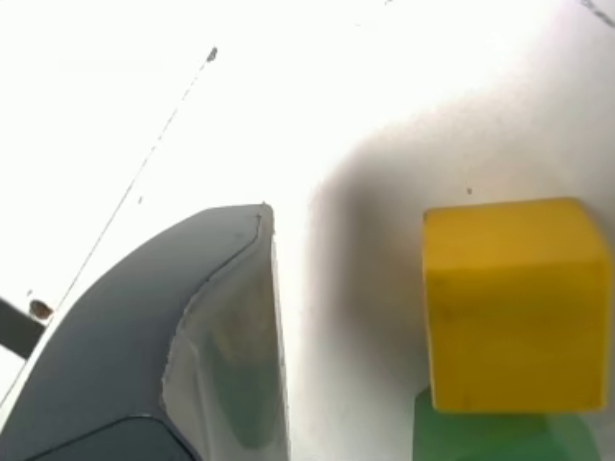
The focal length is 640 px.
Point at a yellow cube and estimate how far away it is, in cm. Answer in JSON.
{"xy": [518, 270], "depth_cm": 14.1}
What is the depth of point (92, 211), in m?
0.206
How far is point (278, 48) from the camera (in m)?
0.170
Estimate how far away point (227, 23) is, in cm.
17.0
